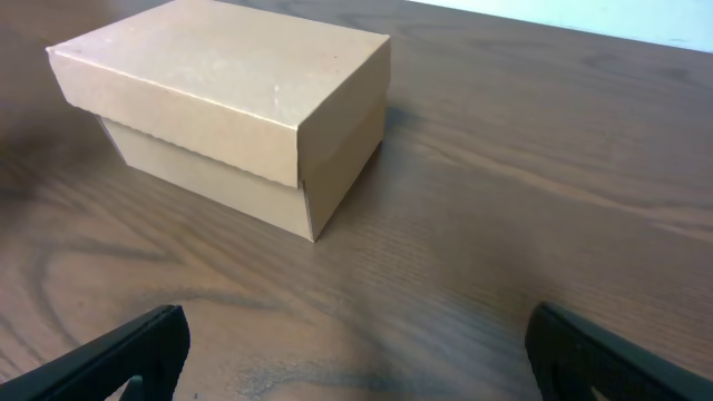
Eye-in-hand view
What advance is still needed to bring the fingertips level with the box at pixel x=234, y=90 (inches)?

5.5

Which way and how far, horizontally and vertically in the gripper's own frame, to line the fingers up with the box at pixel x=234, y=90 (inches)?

left 2.7 and up 1.6

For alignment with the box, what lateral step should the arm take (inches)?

left 2.7

